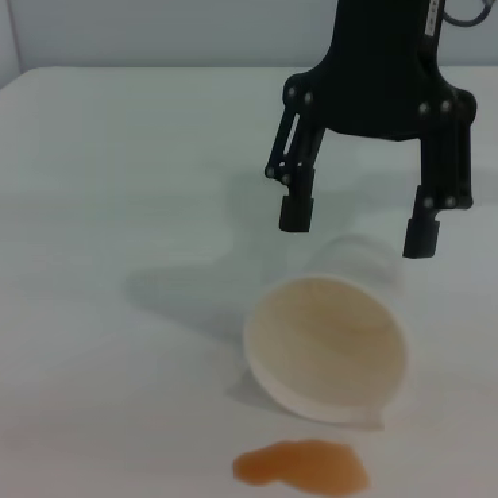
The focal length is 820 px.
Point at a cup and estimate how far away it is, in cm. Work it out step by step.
Location: (324, 338)
Opposite edges: (250, 315), (404, 339)
Size in the image = sqrt((404 - 250)**2 + (339 - 315)**2) = 156 px
Real size ~ 7.4 cm
Depth = focal length * real size / size in the image = 820 * 7.4 / 156 = 38.9 cm
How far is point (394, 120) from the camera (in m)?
0.368
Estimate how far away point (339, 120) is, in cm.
38.3
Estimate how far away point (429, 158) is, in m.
0.373
